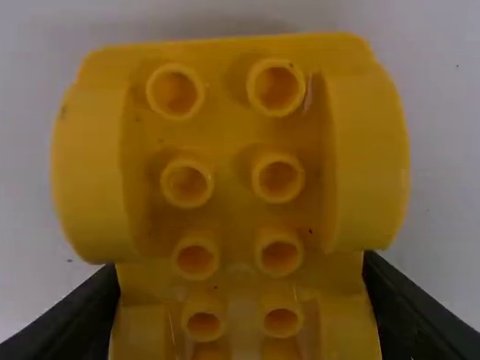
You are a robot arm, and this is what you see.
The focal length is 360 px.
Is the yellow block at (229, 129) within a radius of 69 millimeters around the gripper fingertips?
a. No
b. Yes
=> b
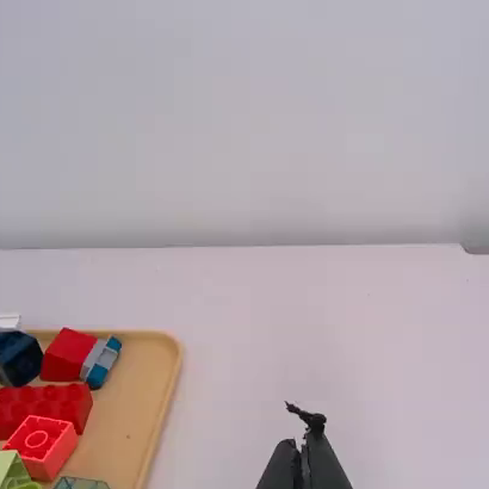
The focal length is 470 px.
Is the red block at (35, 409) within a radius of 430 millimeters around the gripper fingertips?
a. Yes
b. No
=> a
